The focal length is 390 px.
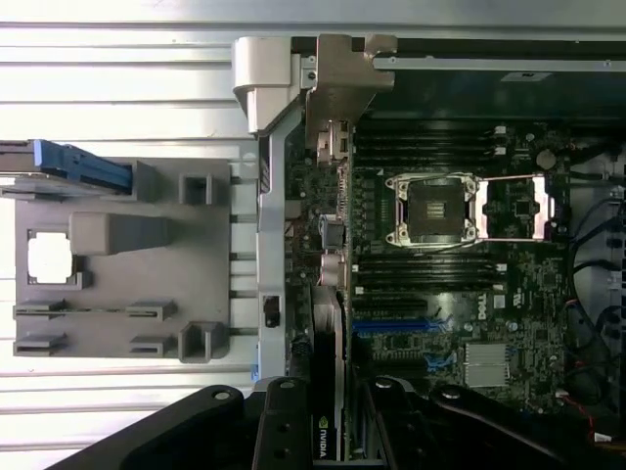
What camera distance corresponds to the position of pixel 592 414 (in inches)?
15.49

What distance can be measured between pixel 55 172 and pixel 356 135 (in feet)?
0.846

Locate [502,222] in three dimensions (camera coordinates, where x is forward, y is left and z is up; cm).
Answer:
(39.3, -19.5, 1.7)

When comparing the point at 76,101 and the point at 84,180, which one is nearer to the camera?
the point at 84,180

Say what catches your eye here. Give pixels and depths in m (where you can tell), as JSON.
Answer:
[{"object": "motherboard", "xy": [489, 264], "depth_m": 0.392}, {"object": "gpu", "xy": [337, 108]}]

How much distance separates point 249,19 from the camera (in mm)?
398

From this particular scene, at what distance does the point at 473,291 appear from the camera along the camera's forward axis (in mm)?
390

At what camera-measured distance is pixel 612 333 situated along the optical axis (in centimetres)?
37.6

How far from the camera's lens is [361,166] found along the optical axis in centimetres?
38.6

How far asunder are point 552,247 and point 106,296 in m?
0.467

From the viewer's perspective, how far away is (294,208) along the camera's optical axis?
0.357 meters

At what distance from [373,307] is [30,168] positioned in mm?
305

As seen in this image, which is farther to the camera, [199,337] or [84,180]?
[199,337]

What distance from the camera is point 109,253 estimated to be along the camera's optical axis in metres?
0.262

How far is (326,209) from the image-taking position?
38.7 cm

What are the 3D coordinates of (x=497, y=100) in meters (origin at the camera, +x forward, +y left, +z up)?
(0.325, -0.157, 0.118)

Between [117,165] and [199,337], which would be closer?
[117,165]

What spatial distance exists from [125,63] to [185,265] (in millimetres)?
221
